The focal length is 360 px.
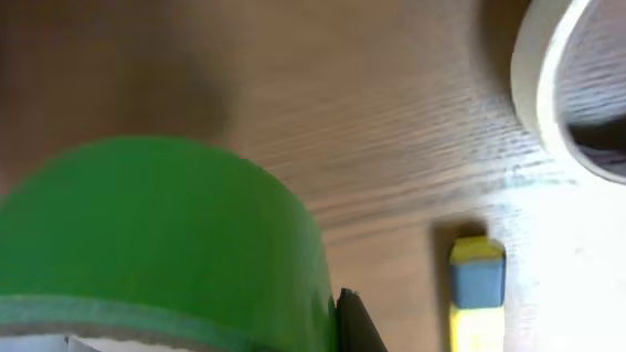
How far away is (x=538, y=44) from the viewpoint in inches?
4.28

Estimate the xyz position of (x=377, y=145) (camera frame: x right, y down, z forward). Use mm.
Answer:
(27, -13, 152)

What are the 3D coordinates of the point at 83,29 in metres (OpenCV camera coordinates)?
(-0.090, -0.058, 0.143)

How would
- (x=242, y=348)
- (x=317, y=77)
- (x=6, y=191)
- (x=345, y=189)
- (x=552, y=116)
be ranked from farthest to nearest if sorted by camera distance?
(x=6, y=191), (x=345, y=189), (x=317, y=77), (x=552, y=116), (x=242, y=348)

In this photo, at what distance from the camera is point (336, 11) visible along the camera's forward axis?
0.13 m

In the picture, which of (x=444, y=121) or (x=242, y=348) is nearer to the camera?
(x=242, y=348)

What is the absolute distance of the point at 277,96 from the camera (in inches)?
5.78

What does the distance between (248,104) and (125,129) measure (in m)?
0.06

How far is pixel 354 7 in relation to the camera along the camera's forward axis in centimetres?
12.7

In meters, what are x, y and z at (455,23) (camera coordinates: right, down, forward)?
(0.051, -0.054, 0.125)

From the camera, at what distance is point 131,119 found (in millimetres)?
160

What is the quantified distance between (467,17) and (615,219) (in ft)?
0.38

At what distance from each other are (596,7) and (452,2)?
0.156ft

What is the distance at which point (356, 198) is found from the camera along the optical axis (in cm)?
16.5

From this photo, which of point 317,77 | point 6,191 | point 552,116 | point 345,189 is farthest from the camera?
point 6,191

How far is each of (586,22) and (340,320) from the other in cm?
12.9

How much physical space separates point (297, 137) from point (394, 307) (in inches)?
4.40

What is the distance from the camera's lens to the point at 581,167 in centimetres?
11.8

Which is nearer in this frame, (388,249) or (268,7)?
(268,7)

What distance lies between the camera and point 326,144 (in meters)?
0.15

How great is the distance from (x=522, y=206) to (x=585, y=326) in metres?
0.09

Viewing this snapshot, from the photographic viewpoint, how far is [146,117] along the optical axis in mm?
159

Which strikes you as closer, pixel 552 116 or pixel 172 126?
pixel 552 116
